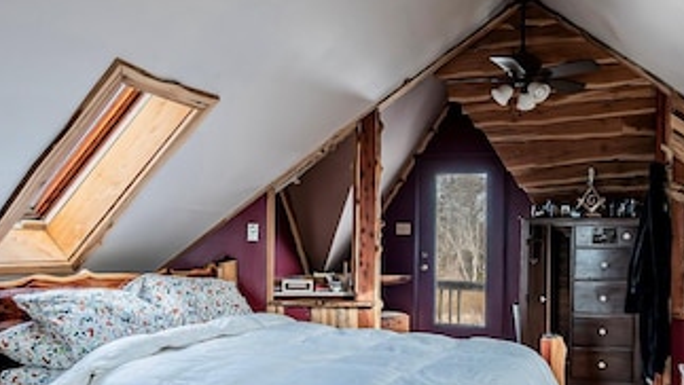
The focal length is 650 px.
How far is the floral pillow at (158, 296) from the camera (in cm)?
362.5
